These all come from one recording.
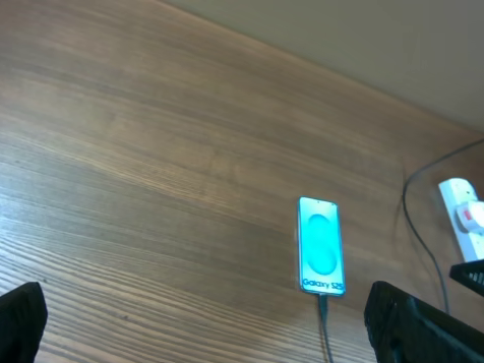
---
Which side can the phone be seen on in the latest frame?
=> right
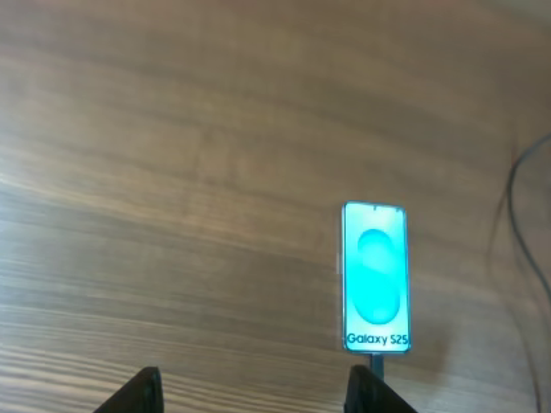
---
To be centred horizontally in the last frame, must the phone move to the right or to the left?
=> left
